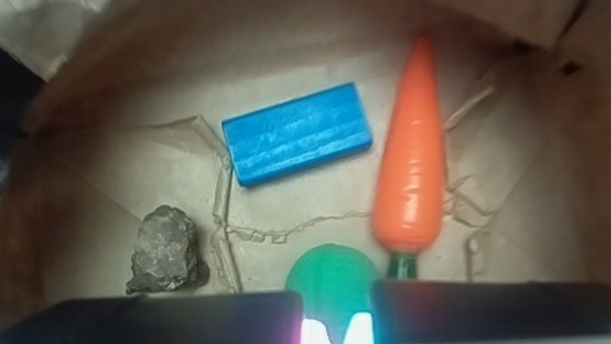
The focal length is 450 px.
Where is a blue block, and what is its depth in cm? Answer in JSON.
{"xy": [288, 137], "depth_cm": 19.5}
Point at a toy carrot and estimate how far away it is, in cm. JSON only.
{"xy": [408, 205], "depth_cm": 17.8}
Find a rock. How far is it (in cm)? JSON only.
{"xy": [165, 262], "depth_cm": 18.6}
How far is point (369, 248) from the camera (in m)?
0.202
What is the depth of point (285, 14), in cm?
19.4
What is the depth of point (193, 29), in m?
0.189
